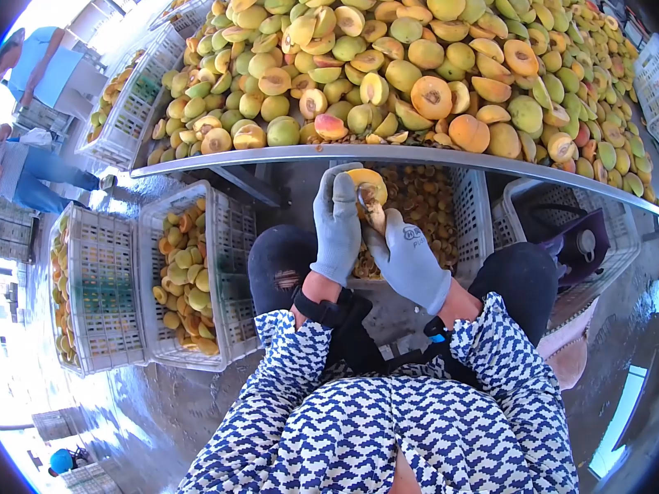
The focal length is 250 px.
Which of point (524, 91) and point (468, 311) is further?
point (524, 91)

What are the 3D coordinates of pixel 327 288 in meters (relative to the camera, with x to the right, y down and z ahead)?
(-0.002, 0.048, 0.294)

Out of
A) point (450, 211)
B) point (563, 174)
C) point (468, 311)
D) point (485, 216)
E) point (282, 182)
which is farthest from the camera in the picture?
point (282, 182)

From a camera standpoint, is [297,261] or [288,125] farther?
[288,125]

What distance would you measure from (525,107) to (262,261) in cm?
48.2

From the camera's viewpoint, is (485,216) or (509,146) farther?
(485,216)

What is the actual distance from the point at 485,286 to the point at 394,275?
152mm

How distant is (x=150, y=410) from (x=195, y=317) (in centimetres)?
81.6

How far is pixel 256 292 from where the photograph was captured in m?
0.372

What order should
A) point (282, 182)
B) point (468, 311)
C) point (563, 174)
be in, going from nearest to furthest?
point (468, 311), point (563, 174), point (282, 182)

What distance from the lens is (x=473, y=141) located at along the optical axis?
0.305 metres

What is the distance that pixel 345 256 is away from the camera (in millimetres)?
286

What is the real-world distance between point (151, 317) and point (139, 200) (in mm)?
742

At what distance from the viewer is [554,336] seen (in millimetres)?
379

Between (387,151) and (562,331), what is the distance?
1.851 feet

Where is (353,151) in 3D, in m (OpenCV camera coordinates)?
(0.035, -0.142, 0.359)

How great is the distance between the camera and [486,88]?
279 mm

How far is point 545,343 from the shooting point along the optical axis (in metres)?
0.394

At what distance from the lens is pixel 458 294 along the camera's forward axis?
0.847 feet

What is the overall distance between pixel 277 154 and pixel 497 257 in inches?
15.28

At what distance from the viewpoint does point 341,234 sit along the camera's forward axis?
279 mm

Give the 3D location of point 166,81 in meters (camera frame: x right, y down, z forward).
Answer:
(-0.481, -0.484, 0.506)

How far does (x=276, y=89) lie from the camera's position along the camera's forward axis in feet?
1.339
